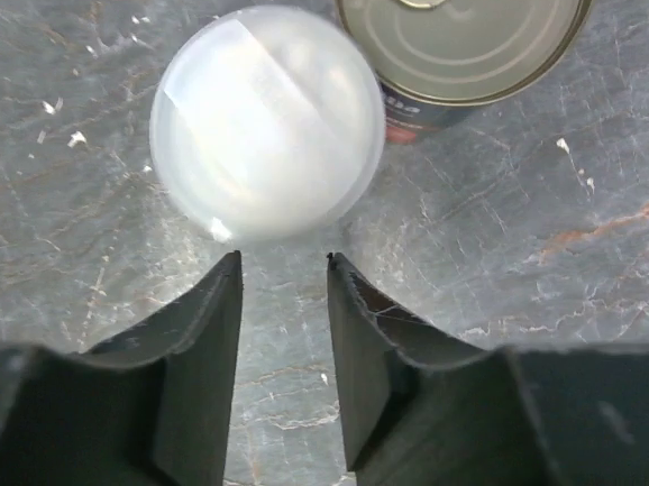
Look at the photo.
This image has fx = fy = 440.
1. With y measured downward from the top of the image, whose center has the higher y number, the pale plastic lid @ (268,116) or the dark can @ (458,28)?
the pale plastic lid
2. Ranking the objects by how close they appear to the image's bottom edge, closest first, does the dark can @ (458,28) rank above the pale plastic lid @ (268,116)?
no
3. Which way, left or right in the camera view, would the pale plastic lid @ (268,116) need to slide to close the horizontal gap with the dark can @ (458,28)?
right
4. If the photo were cut along a vertical line running between the dark can @ (458,28) and the pale plastic lid @ (268,116), which piece would hold the pale plastic lid @ (268,116), the right or left one?
left
